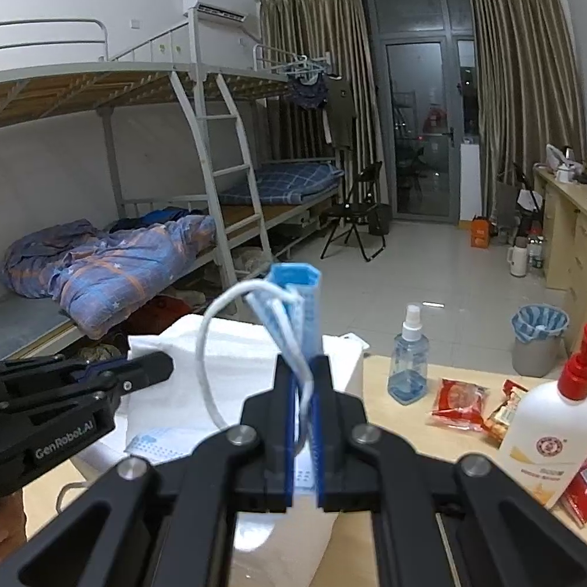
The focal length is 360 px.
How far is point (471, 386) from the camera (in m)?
0.386
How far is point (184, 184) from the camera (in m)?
2.955
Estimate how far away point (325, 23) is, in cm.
308.2
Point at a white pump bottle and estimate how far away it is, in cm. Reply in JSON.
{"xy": [557, 430], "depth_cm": 19.2}
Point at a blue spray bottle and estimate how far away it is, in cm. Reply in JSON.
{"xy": [409, 360], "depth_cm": 39.0}
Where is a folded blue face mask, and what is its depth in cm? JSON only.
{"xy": [301, 307], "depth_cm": 10.3}
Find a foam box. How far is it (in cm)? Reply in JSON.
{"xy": [283, 563], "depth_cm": 14.6}
